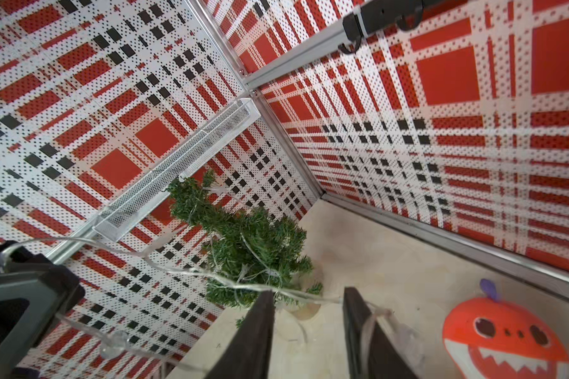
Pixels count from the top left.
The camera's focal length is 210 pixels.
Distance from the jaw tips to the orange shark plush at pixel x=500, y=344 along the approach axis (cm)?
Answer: Roughly 9.6 cm.
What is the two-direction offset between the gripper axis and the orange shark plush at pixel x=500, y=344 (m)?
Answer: Right 0.245 m, down 0.199 m.
